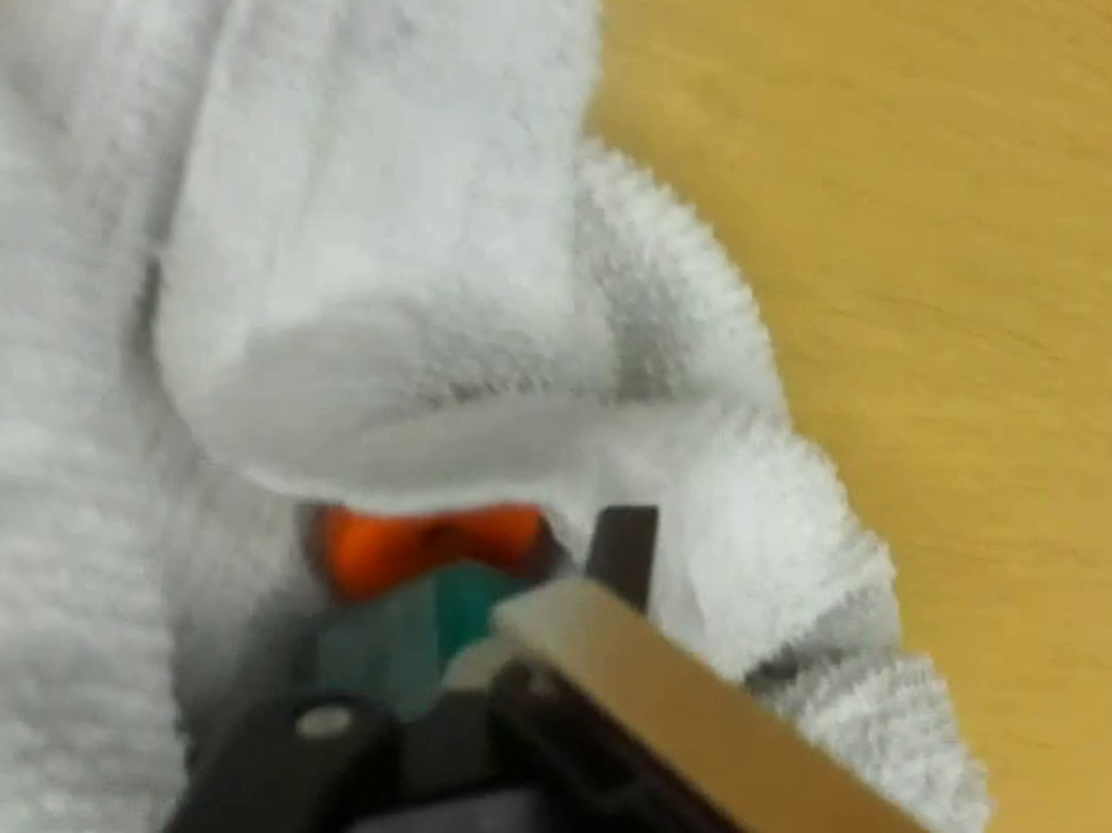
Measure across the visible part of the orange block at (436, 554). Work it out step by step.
Physical size: about 3.7 cm
Endpoints: (322, 554), (540, 554)
Apparent size = 540 - 322 = 218 px
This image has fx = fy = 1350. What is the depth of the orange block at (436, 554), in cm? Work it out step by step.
Depth = focal length * physical size / apparent size = 1350 * 3.7 / 218 = 22.9 cm
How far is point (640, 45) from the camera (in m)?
0.241
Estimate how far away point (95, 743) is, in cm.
16.5
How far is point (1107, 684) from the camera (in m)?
0.387
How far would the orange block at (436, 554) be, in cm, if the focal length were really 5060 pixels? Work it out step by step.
Depth = focal length * physical size / apparent size = 5060 * 3.7 / 218 = 85.9 cm
